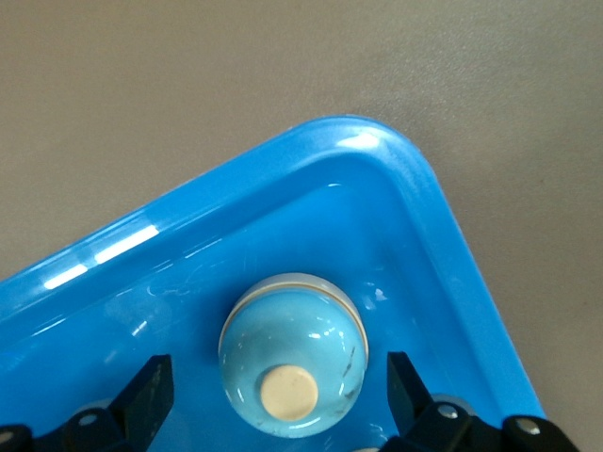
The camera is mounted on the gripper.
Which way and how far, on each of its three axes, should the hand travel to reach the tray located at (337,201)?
Right: 26 mm; up: 71 mm; forward: 3 mm.

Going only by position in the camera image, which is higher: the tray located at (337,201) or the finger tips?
The tray located at (337,201).

